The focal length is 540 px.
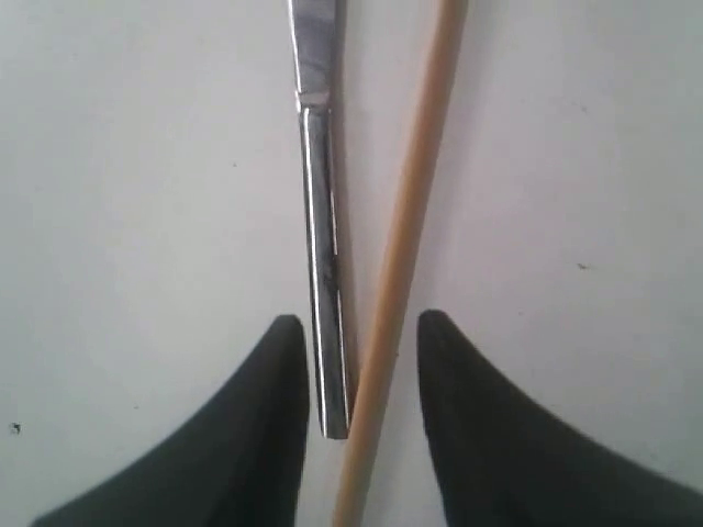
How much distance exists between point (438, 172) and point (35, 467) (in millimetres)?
197

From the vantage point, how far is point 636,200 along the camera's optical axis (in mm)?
155

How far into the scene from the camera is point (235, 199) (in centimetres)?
18.8

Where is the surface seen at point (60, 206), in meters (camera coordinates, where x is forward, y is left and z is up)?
(0.207, 0.109, 0.013)

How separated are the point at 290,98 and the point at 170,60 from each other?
0.154 ft

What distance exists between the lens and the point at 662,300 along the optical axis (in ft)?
0.51

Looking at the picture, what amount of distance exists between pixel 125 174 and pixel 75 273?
44mm

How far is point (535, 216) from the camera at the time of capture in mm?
162

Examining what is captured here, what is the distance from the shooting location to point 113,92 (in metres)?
0.20

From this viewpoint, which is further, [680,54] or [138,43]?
[138,43]

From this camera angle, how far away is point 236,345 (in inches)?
7.56

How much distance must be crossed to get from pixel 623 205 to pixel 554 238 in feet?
0.07

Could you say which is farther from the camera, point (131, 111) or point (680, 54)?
point (131, 111)

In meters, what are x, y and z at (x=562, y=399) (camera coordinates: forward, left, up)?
(0.165, -0.064, -0.048)

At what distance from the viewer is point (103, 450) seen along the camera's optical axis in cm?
21.0

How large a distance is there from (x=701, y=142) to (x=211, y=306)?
0.16 meters

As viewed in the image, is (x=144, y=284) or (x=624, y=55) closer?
(x=624, y=55)

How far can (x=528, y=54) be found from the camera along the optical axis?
15.9cm

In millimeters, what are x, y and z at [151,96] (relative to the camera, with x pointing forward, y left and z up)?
(194, 71, 52)

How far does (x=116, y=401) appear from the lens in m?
0.21
